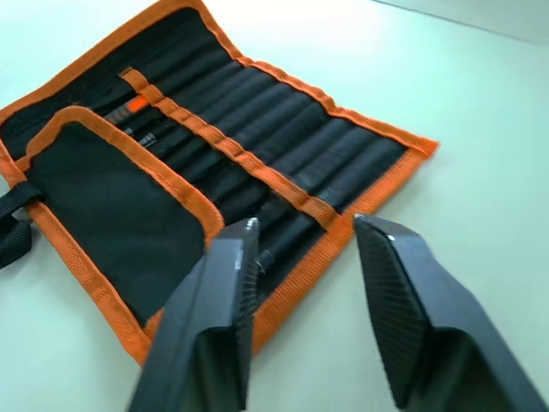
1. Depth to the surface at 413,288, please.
roughly 6.2 centimeters
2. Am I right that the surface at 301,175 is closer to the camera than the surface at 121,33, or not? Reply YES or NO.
YES
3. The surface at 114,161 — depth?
roughly 16.2 centimeters
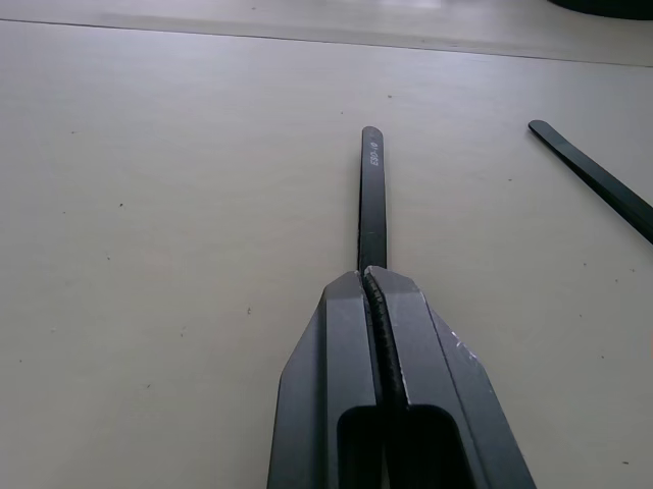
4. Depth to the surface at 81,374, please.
roughly 8.6 centimeters
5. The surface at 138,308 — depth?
roughly 9.7 centimeters
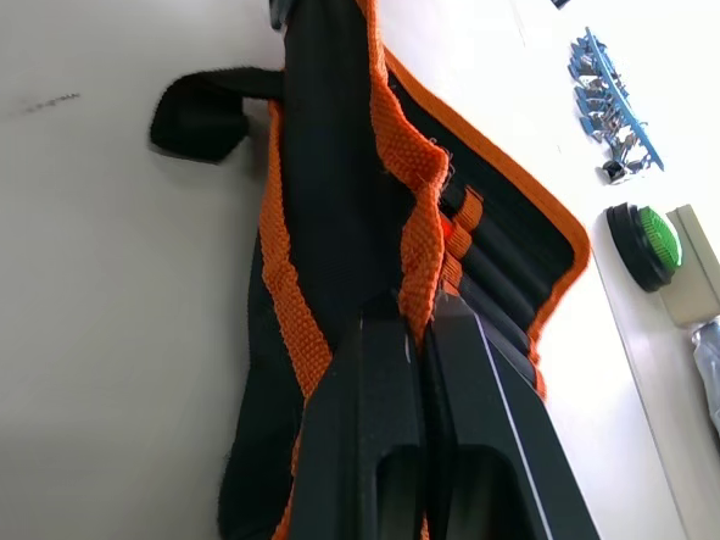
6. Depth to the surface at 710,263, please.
roughly 42.3 centimeters
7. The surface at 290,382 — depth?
roughly 10.4 centimeters
